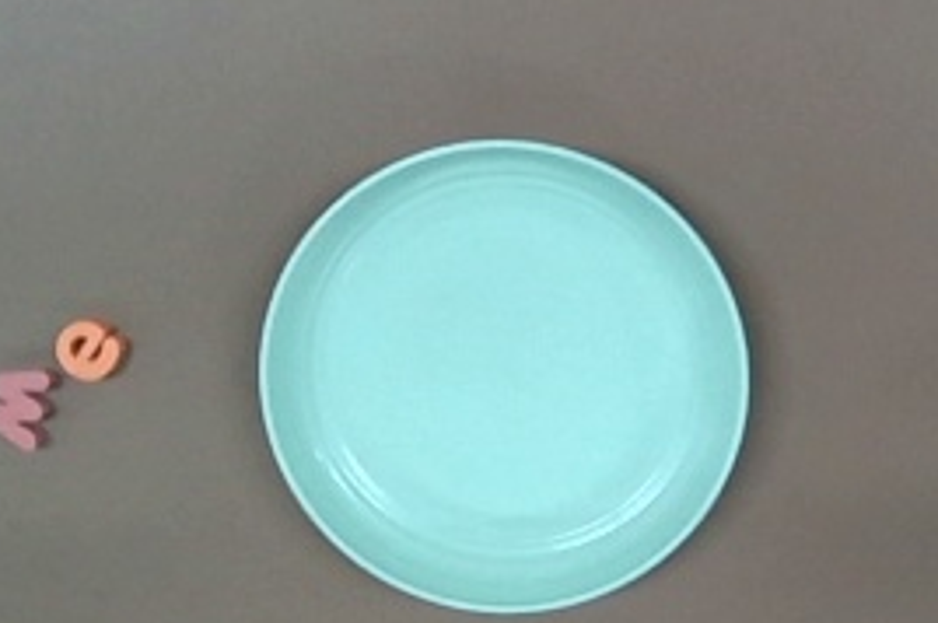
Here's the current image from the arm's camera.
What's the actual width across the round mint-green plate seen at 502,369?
199 millimeters
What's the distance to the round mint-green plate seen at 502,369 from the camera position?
572 millimeters
